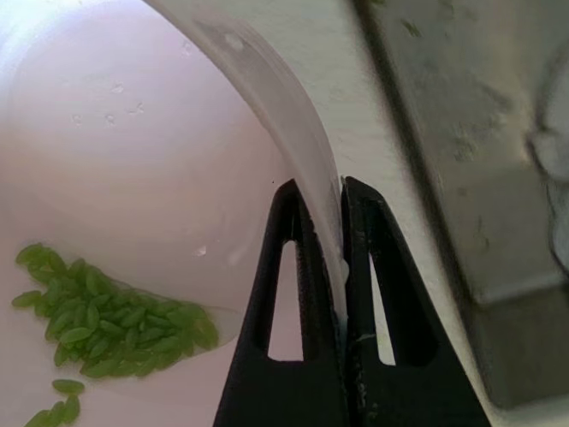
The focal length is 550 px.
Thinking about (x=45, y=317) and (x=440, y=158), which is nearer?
(x=45, y=317)

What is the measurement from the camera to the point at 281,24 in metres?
0.362

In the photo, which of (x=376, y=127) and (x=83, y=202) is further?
(x=376, y=127)

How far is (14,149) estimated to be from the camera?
0.188 meters

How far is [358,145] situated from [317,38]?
7.6 centimetres

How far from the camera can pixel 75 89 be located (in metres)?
0.177

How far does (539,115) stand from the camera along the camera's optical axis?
52.7cm

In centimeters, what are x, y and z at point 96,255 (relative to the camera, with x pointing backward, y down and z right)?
(-20.1, 1.5, -6.9)

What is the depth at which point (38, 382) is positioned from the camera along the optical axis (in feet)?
0.624

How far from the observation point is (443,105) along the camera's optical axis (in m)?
0.553

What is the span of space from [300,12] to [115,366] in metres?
0.259

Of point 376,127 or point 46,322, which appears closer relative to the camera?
point 46,322

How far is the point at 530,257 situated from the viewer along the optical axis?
52.4 centimetres

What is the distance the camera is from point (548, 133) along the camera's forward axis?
1.716ft

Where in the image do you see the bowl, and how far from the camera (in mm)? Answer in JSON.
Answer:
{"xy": [8, 192], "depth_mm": 193}

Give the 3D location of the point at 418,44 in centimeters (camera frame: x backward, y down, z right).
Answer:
(-56.0, -17.1, 13.5)

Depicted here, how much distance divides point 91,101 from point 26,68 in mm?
23
